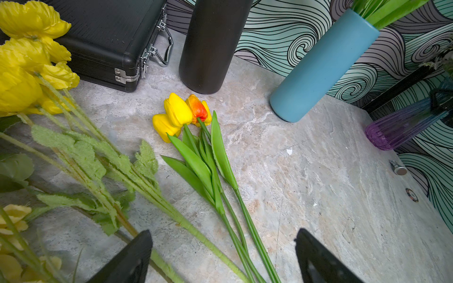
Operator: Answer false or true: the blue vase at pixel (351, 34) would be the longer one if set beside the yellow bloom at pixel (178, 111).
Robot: true
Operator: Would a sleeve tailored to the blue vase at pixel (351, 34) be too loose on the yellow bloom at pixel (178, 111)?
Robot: yes
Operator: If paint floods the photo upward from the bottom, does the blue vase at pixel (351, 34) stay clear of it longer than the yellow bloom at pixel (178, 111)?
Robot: yes
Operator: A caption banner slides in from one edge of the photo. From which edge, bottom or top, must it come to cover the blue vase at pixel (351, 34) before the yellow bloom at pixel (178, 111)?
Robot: top
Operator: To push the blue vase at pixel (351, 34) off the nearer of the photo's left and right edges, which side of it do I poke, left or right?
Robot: left
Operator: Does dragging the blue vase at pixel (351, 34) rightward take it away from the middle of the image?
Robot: yes
